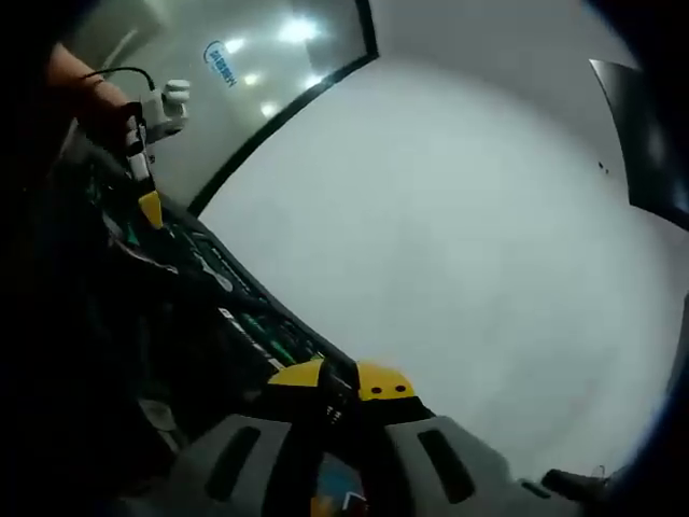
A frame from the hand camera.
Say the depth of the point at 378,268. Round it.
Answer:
The point at 378,268 sits about 0.69 m away.
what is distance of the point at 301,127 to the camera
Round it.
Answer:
About 0.98 m.
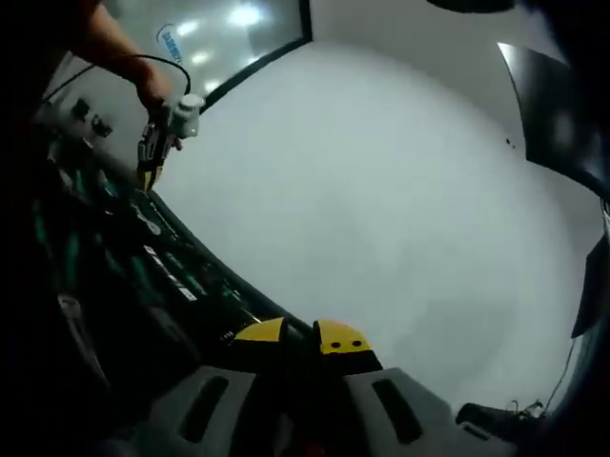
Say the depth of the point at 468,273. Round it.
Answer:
The point at 468,273 sits about 0.59 m away.
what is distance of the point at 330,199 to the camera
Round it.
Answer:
About 0.71 m.
